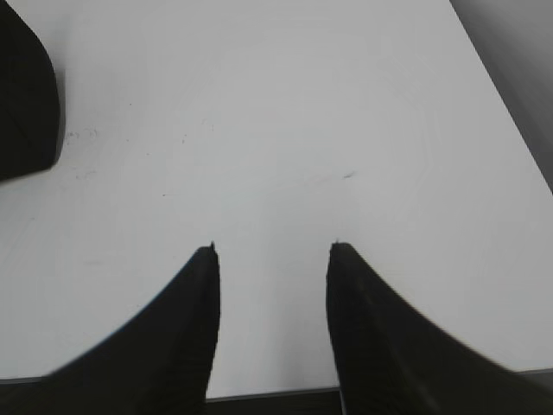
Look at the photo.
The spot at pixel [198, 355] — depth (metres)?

0.092 metres

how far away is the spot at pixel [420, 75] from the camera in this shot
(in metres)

0.465 metres

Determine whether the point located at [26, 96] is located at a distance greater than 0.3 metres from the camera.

Yes

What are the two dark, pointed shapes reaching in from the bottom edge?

Gripper fingers

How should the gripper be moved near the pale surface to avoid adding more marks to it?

Keep the fingertips slightly above the surface and move slowly so they don't scrape it.

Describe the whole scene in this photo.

A pale, mostly bare surface with a few dark scuffs and marks fills most of the view. Two dark gripper fingers reach in from the bottom edge. Part of a dark object is visible at the upper left.

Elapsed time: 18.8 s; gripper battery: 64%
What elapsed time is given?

The elapsed time is 18.8 s.

